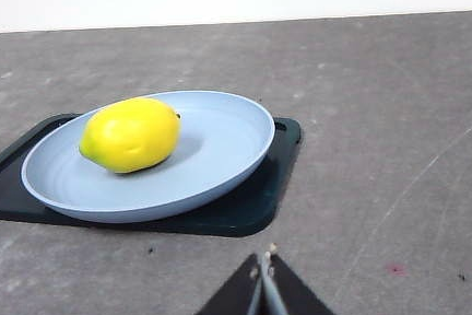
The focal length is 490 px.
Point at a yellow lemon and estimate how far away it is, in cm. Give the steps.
Location: (131, 135)
Edges: (80, 149), (180, 121)
Size in pixels = √((180 − 80)² + (149 − 121)²) = 104 px
Actual size ≈ 7.8 cm
Depth = focal length × actual size / size in pixels = 490 × 7.8 / 104 = 36.8 cm
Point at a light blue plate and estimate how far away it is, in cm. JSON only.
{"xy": [226, 133], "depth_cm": 43.1}
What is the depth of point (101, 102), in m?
0.553
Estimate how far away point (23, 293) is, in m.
0.307
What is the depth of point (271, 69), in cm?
58.5
